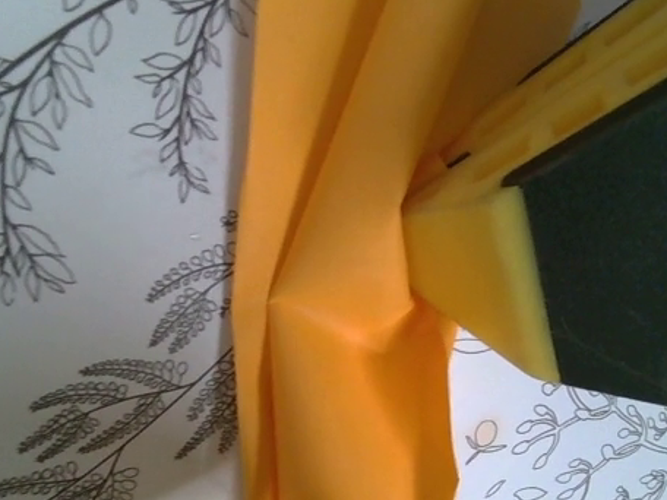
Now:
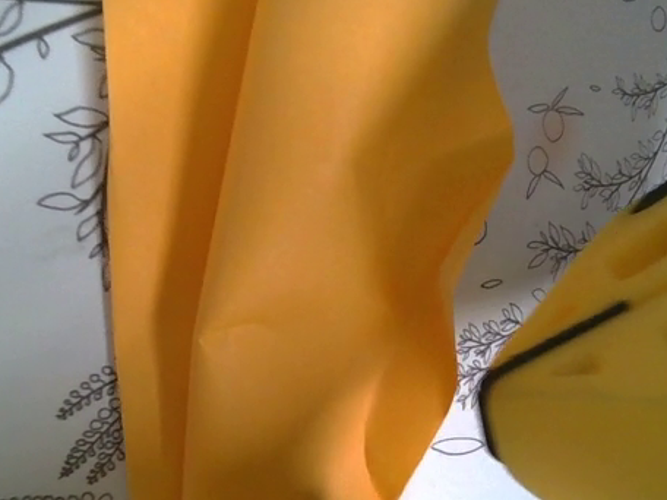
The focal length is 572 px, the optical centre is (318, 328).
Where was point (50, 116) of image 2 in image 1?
[138, 61]
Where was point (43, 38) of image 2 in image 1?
out of view
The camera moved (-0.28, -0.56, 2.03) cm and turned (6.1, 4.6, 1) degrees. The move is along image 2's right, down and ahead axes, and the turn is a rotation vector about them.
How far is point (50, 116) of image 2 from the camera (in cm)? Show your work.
In image 1: (138, 61)
Lens distortion: small
With the camera's turn undone = (138, 61) rotated by (-6.1, -4.6, -1) degrees = (91, 129)
Parallax in x = 91 − 50 = 41 px
Pixels from centre = 91 − 318 = -227 px
Depth = (focal length × move right − pixels from centre × move ahead) / parallax = (572 × (-0.28) − (-227) × 2.03) / 41 = (-160.16 − (-460.81)) / 41 = 300.65 / 41 = 7.3 cm
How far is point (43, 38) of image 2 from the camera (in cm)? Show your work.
In image 1: out of view, so can't triangulate
Depth by eye ≈ 7.0 cm
